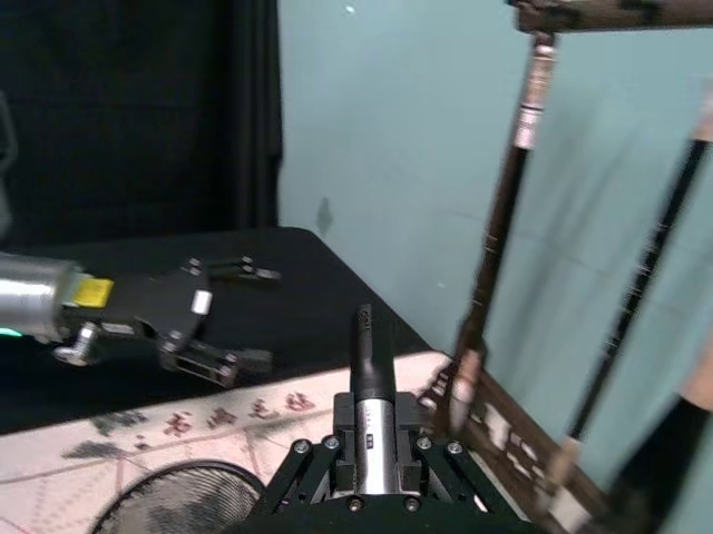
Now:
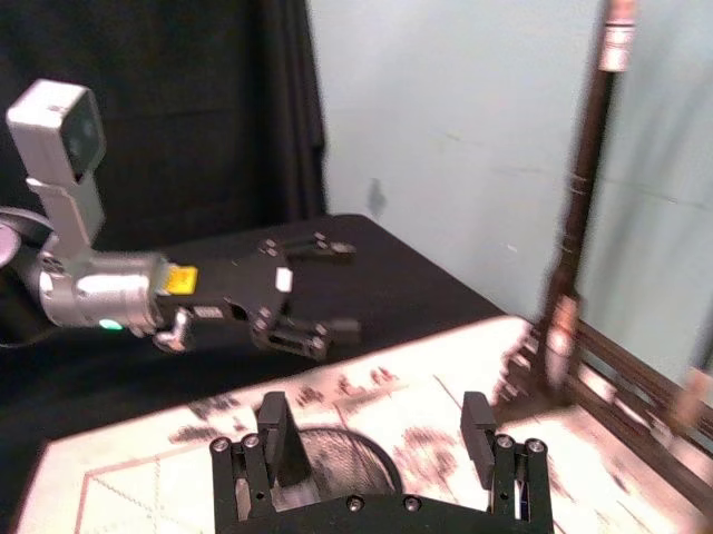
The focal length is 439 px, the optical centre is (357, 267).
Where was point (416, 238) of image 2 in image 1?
[357, 261]
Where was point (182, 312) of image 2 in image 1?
[88, 326]
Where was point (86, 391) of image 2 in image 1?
out of view
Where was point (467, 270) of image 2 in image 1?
[400, 300]
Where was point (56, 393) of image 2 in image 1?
out of view
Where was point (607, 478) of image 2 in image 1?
hidden
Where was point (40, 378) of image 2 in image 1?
out of view
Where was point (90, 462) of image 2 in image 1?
out of view
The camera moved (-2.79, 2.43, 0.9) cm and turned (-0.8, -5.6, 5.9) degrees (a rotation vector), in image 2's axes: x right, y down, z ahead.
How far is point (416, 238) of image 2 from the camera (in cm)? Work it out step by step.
Same point in image 1: (357, 261)
Lens distortion: small
Corrected for the turn = (357, 261) rotated by (0.8, 5.6, -5.9) degrees = (399, 253)
Parallax in x = 399 - 416 = -17 px
Pixels from centre = 399 - 357 = 42 px
Depth = (focal length · move right - pixels from centre · move ahead) / parallax = (439 · (-2.79) - 42 · 0.9) / (-17) = (-1224.81 - 37.8) / (-17) = -1262.61 / (-17) = 74.3 cm
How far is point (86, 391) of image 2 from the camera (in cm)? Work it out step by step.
Same point in image 1: out of view, so can't triangulate
Depth ≈ 41.4 cm
